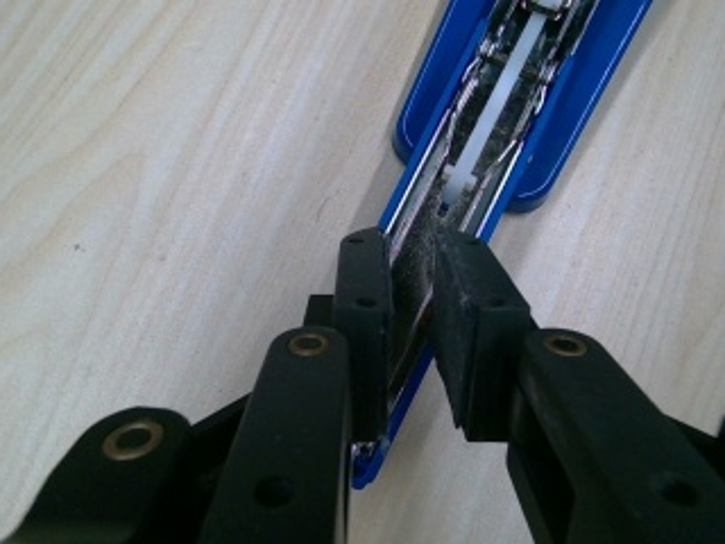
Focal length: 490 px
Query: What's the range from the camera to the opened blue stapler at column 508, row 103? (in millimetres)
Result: about 122mm
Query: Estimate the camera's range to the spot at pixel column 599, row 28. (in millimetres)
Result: about 148mm
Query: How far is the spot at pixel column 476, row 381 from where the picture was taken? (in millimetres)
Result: about 80mm
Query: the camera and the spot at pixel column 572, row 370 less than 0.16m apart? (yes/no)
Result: yes
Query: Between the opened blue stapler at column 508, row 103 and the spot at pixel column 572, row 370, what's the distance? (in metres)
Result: about 0.079m
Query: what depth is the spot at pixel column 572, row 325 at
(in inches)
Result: about 5.5in
